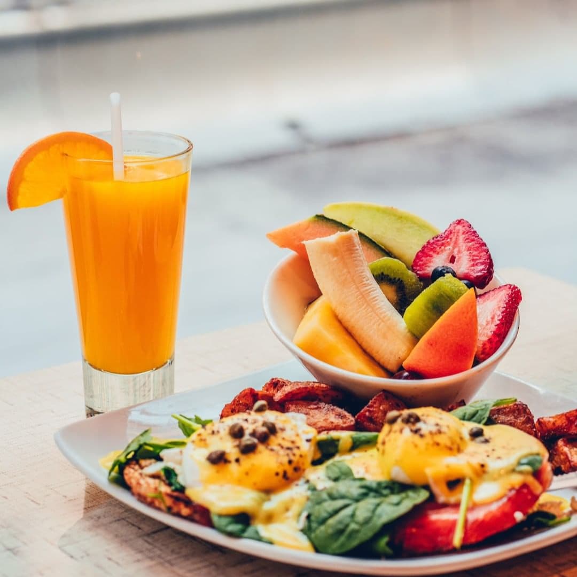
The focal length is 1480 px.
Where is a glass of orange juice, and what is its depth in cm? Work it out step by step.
Pixel: (127, 267)
Endpoints: (121, 405), (134, 133)
Apparent size = √((134 - 121)² + (405 - 133)²) = 272 px
True size ≈ 13.9 cm
Distance = focal length · true size / apparent size = 1480 · 13.9 / 272 = 75.6 cm
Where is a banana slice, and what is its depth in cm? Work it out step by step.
Pixel: (359, 298)
Endpoints: (321, 239), (400, 365)
Apparent size = √((400 - 321)² + (365 - 239)²) = 149 px
True size ≈ 7.5 cm
Distance = focal length · true size / apparent size = 1480 · 7.5 / 149 = 74.5 cm
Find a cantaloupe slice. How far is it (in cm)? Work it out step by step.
Pixel: (319, 231)
Endpoints: (267, 233), (390, 255)
Apparent size = √((390 - 267)² + (255 - 233)²) = 125 px
True size ≈ 6.7 cm
Distance = focal length · true size / apparent size = 1480 · 6.7 / 125 = 79.3 cm
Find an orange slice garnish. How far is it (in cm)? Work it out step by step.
Pixel: (49, 166)
Endpoints: (8, 196), (95, 137)
Apparent size = √((95 - 8)² + (196 - 137)²) = 105 px
True size ≈ 5.3 cm
Distance = focal length · true size / apparent size = 1480 · 5.3 / 105 = 74.7 cm
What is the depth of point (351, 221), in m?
0.806
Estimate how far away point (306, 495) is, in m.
0.622
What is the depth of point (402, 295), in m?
0.769
